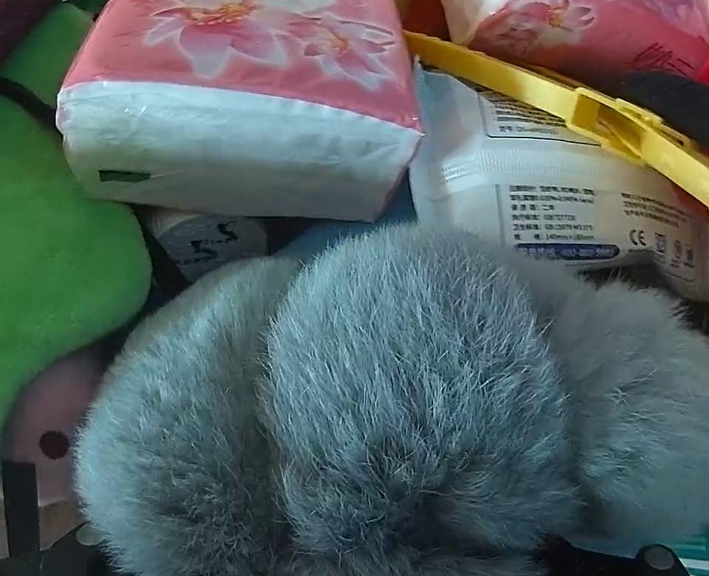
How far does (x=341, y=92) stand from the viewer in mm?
95

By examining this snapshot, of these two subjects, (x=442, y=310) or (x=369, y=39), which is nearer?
(x=442, y=310)

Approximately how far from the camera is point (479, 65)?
11.6 centimetres

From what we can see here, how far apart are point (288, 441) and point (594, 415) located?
0.155ft

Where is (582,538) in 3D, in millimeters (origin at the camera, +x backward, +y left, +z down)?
(-66, -42, 43)

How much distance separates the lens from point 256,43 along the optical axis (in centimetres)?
9.4

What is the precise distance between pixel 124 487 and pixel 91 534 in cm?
1.9

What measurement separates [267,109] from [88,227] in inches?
2.31

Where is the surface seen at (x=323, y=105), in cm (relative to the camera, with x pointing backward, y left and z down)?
(-9.3, 0.6, -3.9)

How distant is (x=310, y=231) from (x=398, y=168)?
3.4 cm

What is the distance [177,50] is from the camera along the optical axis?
88mm

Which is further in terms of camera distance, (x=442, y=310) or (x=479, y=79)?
(x=479, y=79)

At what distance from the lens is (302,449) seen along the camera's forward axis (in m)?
0.061

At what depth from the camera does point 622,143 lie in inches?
3.98

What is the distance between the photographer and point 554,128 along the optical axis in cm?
11.2

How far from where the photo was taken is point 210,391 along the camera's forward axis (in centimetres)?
6.6

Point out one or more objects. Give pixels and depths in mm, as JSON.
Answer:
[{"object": "white wipes packet", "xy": [558, 188], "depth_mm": 110}, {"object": "grey furry plush", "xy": [357, 433], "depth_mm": 60}]

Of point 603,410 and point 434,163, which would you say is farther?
point 434,163
